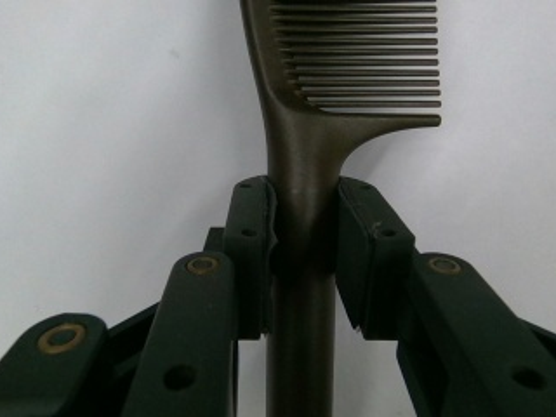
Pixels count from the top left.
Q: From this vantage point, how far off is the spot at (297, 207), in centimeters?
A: 9.4
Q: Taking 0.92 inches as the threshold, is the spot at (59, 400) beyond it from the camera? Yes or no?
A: yes
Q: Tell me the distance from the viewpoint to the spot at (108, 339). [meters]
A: 0.061
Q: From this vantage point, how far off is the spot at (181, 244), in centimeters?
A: 11.9
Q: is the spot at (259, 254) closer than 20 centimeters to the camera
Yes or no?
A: yes
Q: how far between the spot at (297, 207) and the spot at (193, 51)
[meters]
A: 0.061
